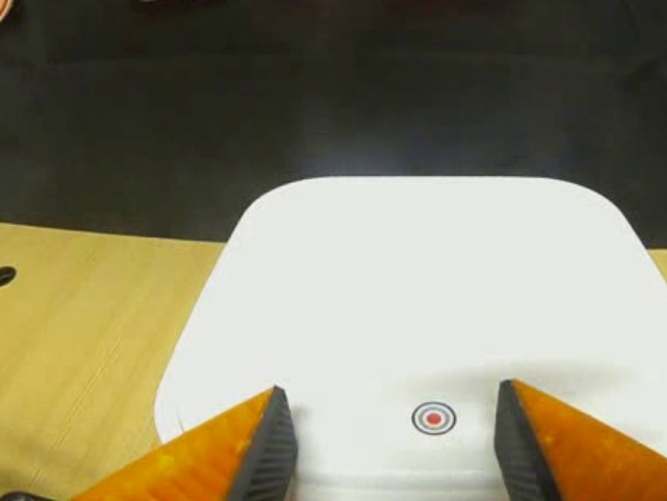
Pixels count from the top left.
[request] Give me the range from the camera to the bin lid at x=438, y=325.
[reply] About 19.6 centimeters.
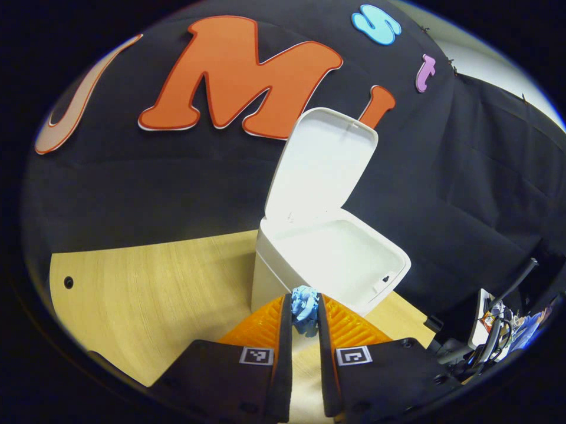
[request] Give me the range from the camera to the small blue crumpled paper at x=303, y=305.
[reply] About 11.7 centimeters.
